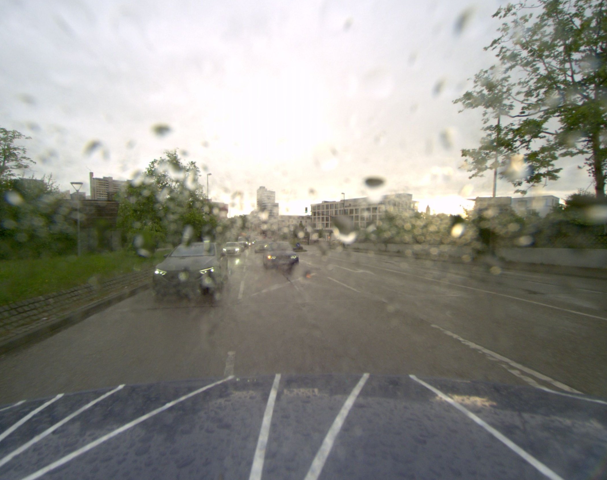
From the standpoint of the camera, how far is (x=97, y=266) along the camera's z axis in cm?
895

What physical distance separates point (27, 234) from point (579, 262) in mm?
31289

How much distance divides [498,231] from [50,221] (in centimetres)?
3434

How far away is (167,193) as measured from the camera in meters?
38.1

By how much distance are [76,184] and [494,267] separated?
21.6 metres

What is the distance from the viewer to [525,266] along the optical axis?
14.9 meters

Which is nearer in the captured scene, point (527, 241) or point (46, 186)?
point (527, 241)

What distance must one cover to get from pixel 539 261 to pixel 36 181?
38544mm

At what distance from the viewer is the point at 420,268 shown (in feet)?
48.3

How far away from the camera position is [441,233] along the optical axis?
2514 cm

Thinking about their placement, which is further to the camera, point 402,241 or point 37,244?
point 402,241

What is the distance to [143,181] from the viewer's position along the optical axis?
113ft

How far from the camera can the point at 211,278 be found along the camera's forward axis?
7.22 meters

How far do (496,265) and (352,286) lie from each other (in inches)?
446

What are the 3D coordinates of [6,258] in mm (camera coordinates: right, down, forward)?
(-17153, 1084, 13380)

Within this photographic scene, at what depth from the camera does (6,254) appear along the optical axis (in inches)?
527

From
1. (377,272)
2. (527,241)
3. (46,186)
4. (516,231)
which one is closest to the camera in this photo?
(377,272)

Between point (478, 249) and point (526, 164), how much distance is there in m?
7.73

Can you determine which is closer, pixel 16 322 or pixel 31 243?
pixel 16 322

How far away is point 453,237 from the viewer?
21.4 metres

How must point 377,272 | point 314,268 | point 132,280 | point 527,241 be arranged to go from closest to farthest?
point 132,280 → point 377,272 → point 314,268 → point 527,241

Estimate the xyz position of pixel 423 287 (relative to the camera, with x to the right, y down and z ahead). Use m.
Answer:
(3.83, 1.54, 8.94)

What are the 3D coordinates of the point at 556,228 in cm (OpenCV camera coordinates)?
(1830, -78, 2108)
